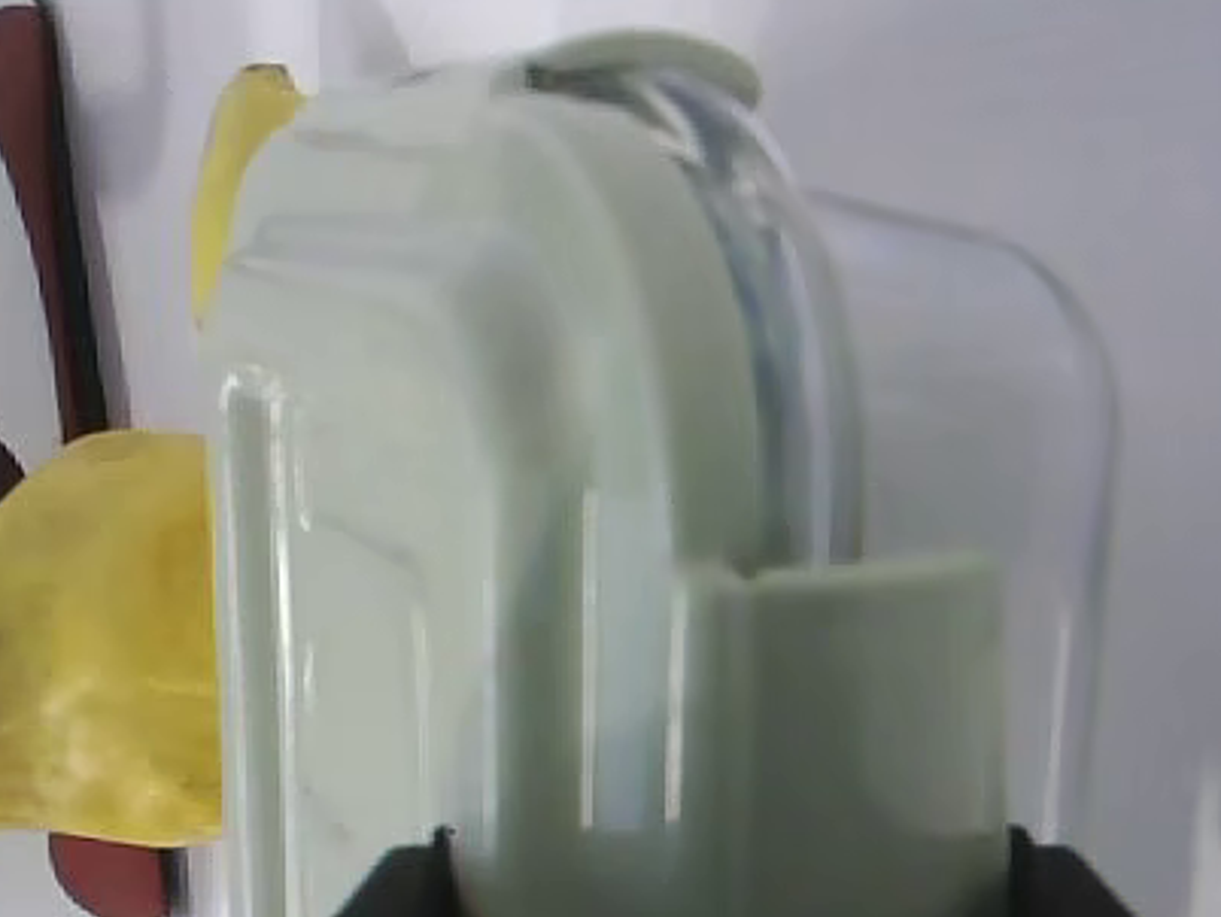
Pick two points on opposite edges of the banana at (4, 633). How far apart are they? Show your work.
Actual size ≈ 5.5 cm
Opposite edges: (4, 499), (4, 827)
Apparent size = 827 - 499 = 328 px
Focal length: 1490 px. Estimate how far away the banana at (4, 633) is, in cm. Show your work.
Depth = focal length · actual size / apparent size = 1490 · 5.5 / 328 = 25.0 cm
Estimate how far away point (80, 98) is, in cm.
33.3
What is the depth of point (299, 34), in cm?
26.0
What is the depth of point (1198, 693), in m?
0.15
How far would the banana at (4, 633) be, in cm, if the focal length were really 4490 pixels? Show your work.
Depth = focal length · actual size / apparent size = 4490 · 5.5 / 328 = 75.3 cm
